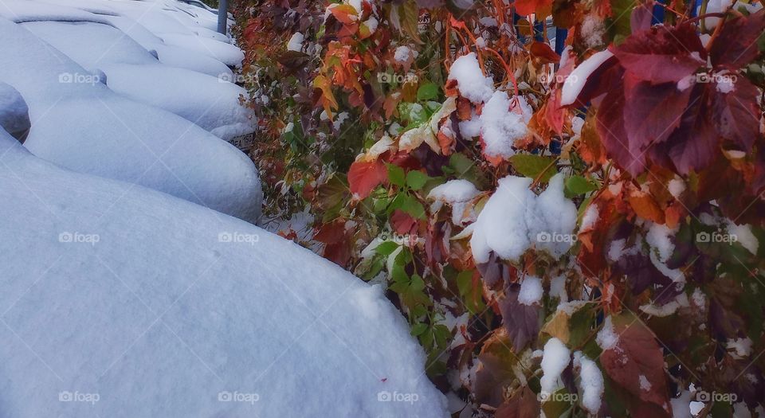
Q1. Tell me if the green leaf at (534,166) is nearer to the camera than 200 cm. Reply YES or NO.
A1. YES

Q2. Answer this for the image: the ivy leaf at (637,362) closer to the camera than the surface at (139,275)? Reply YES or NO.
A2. YES

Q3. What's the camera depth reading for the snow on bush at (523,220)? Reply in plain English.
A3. That's 80.2 cm.

